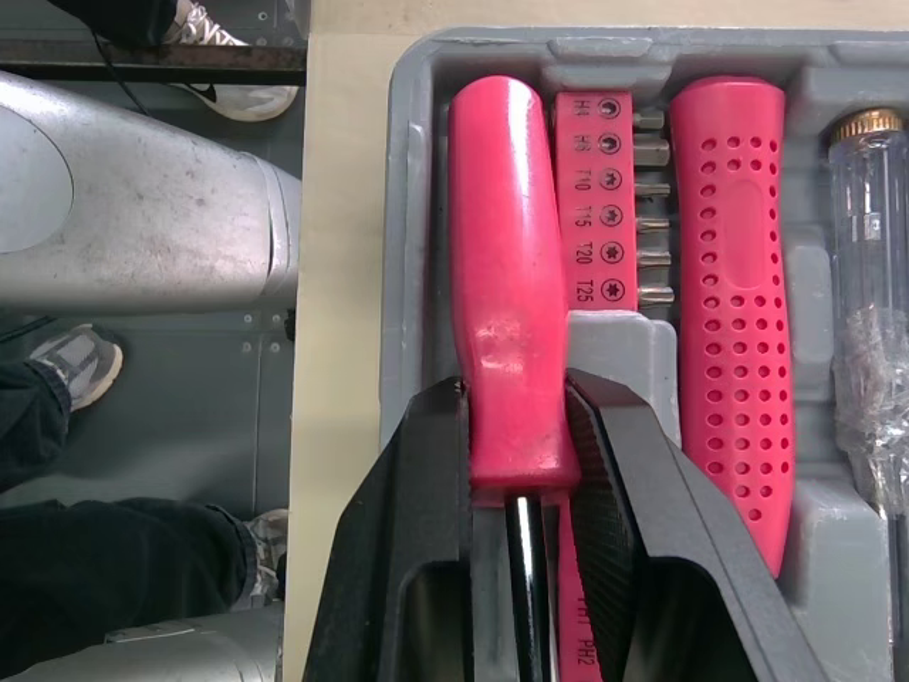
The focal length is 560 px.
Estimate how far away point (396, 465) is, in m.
0.07
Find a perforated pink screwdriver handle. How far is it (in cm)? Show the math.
Position in the image: (730, 283)
Edge pixels: (680, 329), (788, 326)
Size in the image = √((788 - 680)² + (329 - 326)²) = 108 px
Actual size ≈ 2.1 cm
Depth = focal length × actual size / size in the image = 560 × 2.1 / 108 = 10.9 cm
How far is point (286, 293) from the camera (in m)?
0.30
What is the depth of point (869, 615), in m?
0.11
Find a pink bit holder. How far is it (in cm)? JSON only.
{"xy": [584, 198], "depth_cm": 11.5}
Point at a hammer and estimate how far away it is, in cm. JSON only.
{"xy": [504, 357], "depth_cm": 9.1}
